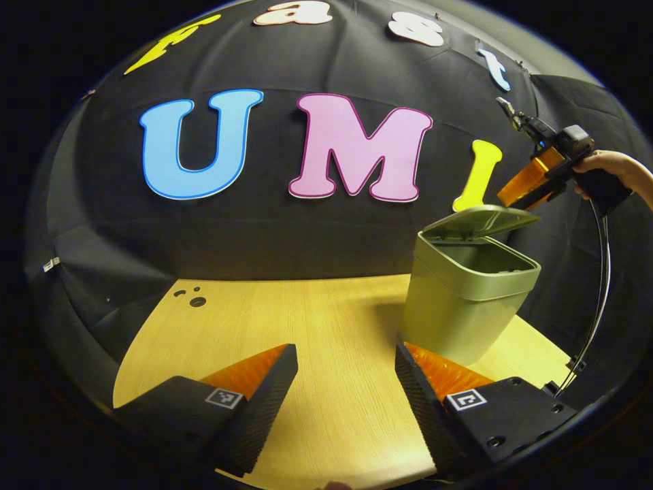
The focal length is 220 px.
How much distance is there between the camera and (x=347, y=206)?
0.555 metres

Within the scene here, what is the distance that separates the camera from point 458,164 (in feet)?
1.713

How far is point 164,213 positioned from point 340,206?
0.489 m

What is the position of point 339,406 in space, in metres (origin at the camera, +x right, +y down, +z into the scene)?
(0.014, 0.322, 0.283)

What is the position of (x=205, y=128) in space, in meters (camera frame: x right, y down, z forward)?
(-0.289, -0.306, 0.380)

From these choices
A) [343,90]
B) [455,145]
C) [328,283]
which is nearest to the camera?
[343,90]

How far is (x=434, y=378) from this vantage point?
3.15 inches

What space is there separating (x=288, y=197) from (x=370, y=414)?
0.557 metres

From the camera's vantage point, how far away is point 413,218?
1.962ft

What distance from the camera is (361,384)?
13.19 inches

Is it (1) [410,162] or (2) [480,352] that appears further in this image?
(1) [410,162]

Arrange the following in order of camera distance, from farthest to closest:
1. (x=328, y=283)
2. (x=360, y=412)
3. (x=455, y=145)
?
(x=328, y=283), (x=455, y=145), (x=360, y=412)

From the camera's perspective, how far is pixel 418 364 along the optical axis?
0.323 feet

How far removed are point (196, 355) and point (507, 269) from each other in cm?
70.3

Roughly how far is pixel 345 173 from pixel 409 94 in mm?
321

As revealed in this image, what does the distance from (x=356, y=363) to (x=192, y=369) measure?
35.5cm

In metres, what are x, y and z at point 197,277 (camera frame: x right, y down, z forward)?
(-0.422, 0.114, 0.614)

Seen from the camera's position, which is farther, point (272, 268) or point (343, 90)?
point (272, 268)

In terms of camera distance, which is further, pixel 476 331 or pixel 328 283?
pixel 328 283

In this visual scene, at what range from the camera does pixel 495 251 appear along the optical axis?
1.227 feet

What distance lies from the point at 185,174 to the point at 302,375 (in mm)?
566

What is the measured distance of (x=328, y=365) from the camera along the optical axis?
385 mm

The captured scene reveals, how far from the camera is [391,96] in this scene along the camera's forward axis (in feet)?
1.370
